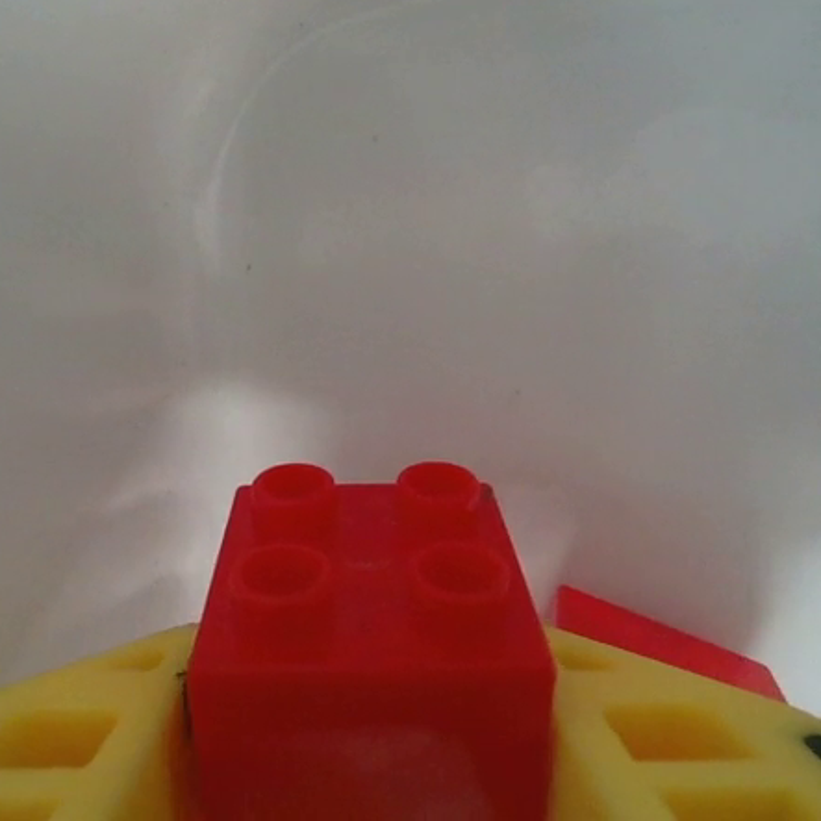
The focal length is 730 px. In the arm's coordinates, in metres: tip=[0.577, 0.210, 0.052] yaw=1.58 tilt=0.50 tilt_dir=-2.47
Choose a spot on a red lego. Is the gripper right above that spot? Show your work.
Red lego: pixel (371, 671)
Where the gripper would land: (362, 659)
Offset right in the image ≈ 0.010 m
Offset up in the image ≈ 0.012 m
Image right, in the arm's axes = (cos(yaw), sin(yaw)) = (cos(1.58), sin(1.58)) = (-0.009, 1.000)
Image up, in the arm's axes = (-sin(yaw), cos(yaw)) = (-1.000, -0.009)
Move = offset right × image right + offset up × image up = 0.010 × (-0.009, 1.000) + 0.012 × (-1.000, -0.009) = (-0.012, 0.010) m
New position = tip + move = (0.577, 0.210) + (-0.012, 0.010) = (0.565, 0.220) m
Distance to move = √((-0.012)² + 0.010²) = 0.016 m
Lined up (within 0.02 m)? 0.016 < 0.02, so yes
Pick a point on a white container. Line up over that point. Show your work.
White container: pixel (149, 217)
Where the gripper would land: (362, 659)
Offset right in the image ≈ -0.042 m
Offset up in the image ≈ 0.061 m
Image right, in the arm's axes = (cos(yaw), sin(yaw)) = (cos(1.58), sin(1.58)) = (-0.009, 1.000)
Image up, in the arm's axes = (-sin(yaw), cos(yaw)) = (-1.000, -0.009)
Move = offset right × image right + offset up × image up = -0.042 × (-0.009, 1.000) + 0.061 × (-1.000, -0.009) = (-0.061, -0.043) m
New position = tip + move = (0.577, 0.210) + (-0.061, -0.043) = (0.516, 0.167) m
Distance to move = √((-0.061)² + (-0.043)²) = 0.075 m
Lined up before the move (within 0.02 m)? 0.075 ≥ 0.02, so no
